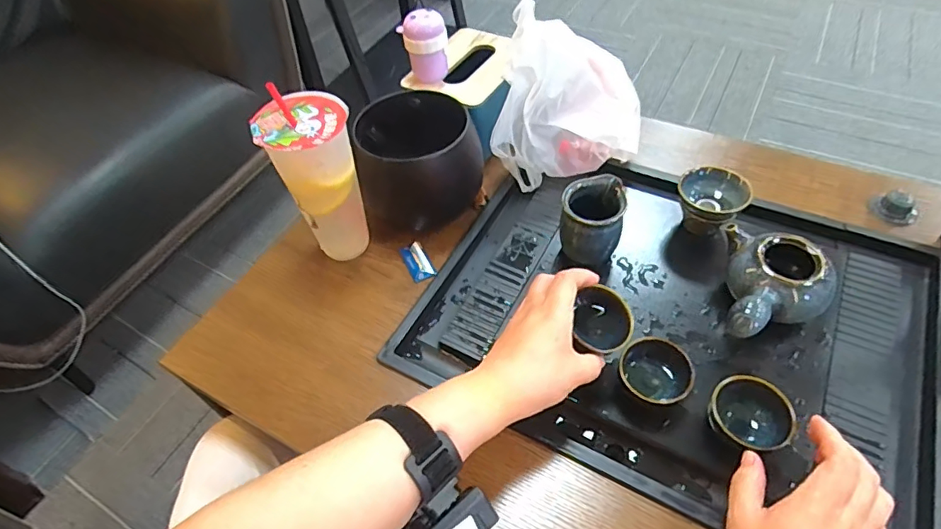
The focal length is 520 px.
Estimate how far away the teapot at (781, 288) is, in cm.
50.0
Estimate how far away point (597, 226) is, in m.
0.523
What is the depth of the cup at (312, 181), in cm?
53.9
